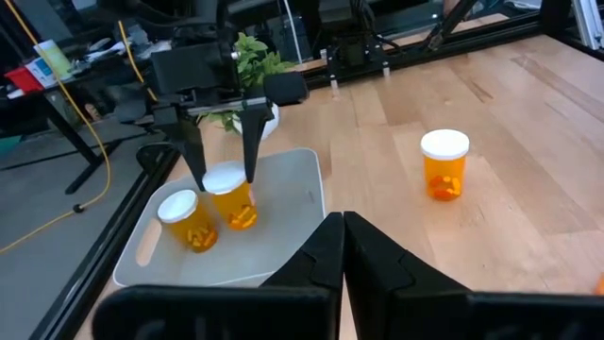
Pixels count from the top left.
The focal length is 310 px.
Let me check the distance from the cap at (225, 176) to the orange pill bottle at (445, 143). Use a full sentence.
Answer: The distance of the cap at (225, 176) from the orange pill bottle at (445, 143) is about 23.0 cm.
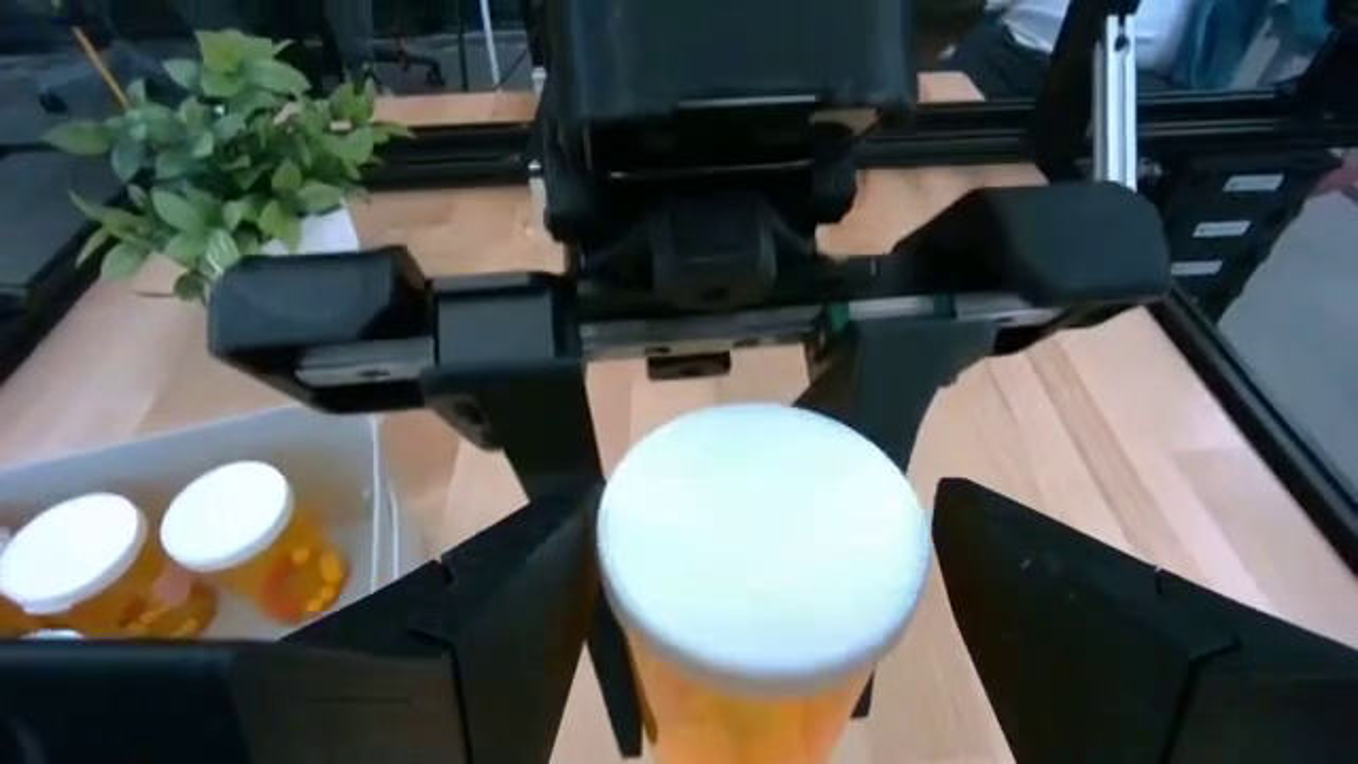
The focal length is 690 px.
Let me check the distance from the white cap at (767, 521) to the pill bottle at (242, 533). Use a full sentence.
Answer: The distance of the white cap at (767, 521) from the pill bottle at (242, 533) is about 24.1 cm.
